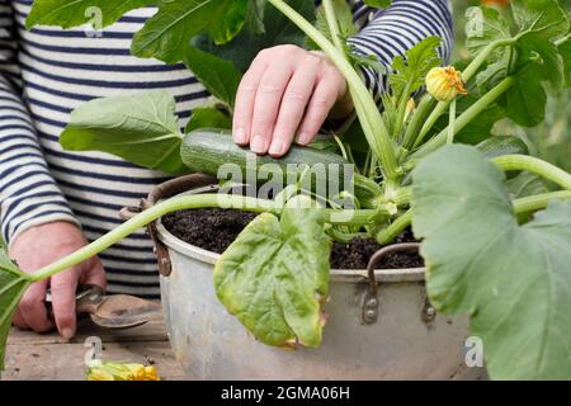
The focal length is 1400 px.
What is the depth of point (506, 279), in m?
1.120
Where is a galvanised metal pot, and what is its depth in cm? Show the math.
Position in the image: (352, 330)
Edges: (161, 292), (484, 371)
Size in pixels = sqrt((484 - 161)^2 + (371 - 292)^2) = 333 px
True size ≈ 30.2 cm
Distance = focal length * true size / size in pixels = 1400 * 30.2 / 333 = 127.0 cm
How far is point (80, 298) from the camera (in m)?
1.583
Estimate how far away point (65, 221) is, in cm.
173.8
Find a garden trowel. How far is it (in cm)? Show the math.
Position in the image: (112, 308)
Edges: (46, 297), (161, 316)
Size in pixels = sqrt((161 - 46)^2 + (316 - 297)^2) = 117 px
True size ≈ 13.0 cm
Distance = focal length * true size / size in pixels = 1400 * 13.0 / 117 = 155.6 cm
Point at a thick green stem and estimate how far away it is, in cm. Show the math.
Position in the image: (178, 207)
Edges: (33, 275), (376, 212)
Size in pixels = sqrt((376 - 33)^2 + (275 - 212)^2) = 349 px
True size ≈ 32.8 cm
Distance = focal length * true size / size in pixels = 1400 * 32.8 / 349 = 131.6 cm
